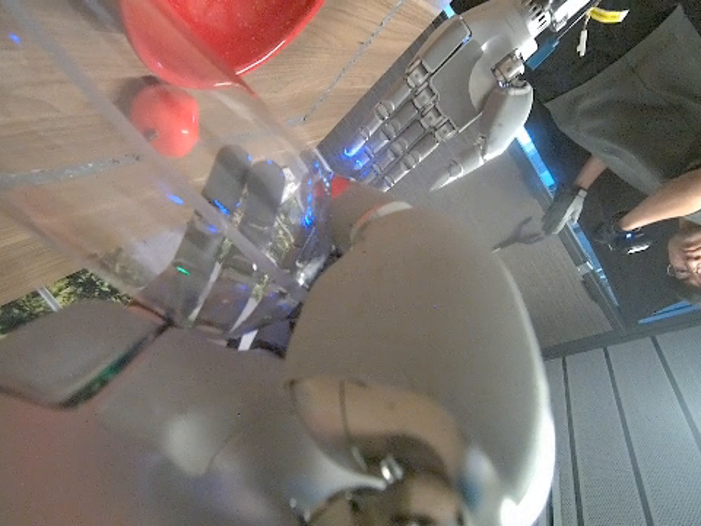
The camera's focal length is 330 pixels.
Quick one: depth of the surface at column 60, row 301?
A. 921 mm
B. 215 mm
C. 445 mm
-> C. 445 mm
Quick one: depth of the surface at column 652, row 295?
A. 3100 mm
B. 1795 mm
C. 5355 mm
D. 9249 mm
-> B. 1795 mm
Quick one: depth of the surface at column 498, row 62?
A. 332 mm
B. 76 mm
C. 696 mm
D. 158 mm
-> A. 332 mm
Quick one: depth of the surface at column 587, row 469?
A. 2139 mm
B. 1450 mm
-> B. 1450 mm
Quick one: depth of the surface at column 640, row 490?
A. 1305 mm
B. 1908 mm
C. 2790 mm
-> A. 1305 mm
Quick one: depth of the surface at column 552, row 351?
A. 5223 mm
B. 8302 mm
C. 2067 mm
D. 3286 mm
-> C. 2067 mm
